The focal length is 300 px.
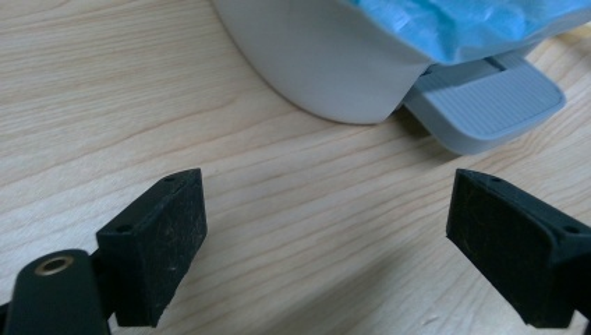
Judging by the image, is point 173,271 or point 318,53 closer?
point 173,271

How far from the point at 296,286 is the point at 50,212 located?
86 millimetres

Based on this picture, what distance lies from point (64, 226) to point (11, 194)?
0.87 inches

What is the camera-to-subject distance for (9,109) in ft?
0.38

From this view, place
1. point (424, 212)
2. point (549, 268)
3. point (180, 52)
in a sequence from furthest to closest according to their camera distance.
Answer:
point (180, 52)
point (424, 212)
point (549, 268)

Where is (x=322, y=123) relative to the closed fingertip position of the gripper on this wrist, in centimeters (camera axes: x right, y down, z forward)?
(0.3, -2.8, 2.6)

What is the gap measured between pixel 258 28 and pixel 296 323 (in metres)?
0.11

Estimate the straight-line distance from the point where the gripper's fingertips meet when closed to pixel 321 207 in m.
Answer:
0.009

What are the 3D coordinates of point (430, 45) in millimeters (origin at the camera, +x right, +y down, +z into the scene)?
(38, -35, 86)

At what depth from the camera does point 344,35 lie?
94mm

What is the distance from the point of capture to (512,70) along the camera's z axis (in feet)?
0.46

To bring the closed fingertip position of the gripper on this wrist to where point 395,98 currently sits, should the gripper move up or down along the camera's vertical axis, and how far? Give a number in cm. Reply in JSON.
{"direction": "up", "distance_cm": 3.5}

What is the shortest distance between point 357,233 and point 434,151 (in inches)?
2.35

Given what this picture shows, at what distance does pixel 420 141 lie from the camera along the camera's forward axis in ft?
0.47

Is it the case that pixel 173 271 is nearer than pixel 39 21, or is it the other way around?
pixel 173 271

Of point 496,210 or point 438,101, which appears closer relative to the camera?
point 496,210

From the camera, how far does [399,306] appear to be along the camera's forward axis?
0.10 m

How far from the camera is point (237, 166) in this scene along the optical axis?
0.12m

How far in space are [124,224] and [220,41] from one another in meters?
0.12

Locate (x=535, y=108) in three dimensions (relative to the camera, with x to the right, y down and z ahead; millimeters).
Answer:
(103, -26, 129)

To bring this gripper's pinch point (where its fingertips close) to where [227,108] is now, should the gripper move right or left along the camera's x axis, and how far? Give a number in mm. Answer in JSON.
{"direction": "left", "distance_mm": 40}

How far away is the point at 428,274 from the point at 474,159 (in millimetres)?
65

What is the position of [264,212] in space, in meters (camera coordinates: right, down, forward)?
(-0.012, 0.017, 0.113)

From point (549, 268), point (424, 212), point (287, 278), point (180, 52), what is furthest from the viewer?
point (180, 52)

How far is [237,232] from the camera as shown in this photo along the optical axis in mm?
108

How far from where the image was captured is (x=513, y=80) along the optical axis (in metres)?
0.14

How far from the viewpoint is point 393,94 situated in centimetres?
11.9
